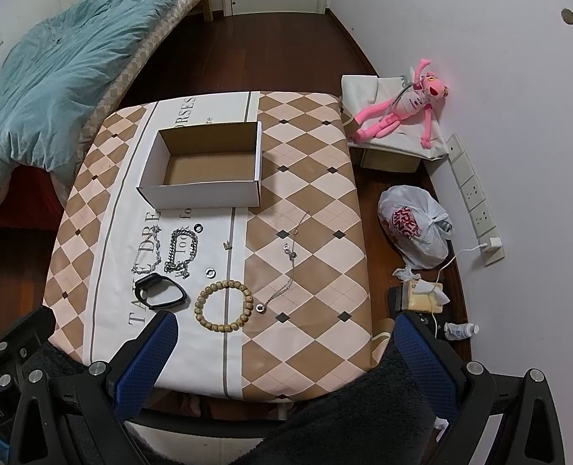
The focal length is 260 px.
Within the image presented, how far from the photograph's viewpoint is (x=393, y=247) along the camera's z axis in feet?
2.81

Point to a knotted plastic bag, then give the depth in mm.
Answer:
(413, 226), 692 mm

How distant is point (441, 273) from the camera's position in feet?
2.67

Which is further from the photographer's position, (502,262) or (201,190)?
(502,262)

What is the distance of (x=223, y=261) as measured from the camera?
36.2cm

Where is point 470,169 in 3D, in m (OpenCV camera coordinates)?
(0.579, -0.203, 0.646)

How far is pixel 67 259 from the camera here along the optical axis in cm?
34.7

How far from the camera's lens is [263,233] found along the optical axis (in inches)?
15.05

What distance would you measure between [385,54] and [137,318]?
1477 millimetres

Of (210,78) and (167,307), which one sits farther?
(210,78)

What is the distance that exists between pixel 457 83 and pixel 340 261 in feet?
2.50

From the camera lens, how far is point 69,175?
44.6cm

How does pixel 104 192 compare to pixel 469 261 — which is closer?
pixel 104 192

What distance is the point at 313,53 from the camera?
1.40 m

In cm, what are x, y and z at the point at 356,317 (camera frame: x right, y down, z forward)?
(9.6, 11.6, 33.2)

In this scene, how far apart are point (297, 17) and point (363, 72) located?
1.09 meters

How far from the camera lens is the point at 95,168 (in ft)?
1.40

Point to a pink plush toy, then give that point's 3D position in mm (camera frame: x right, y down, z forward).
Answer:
(401, 108), at (420, -456, 803)

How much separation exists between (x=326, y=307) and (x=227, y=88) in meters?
1.29
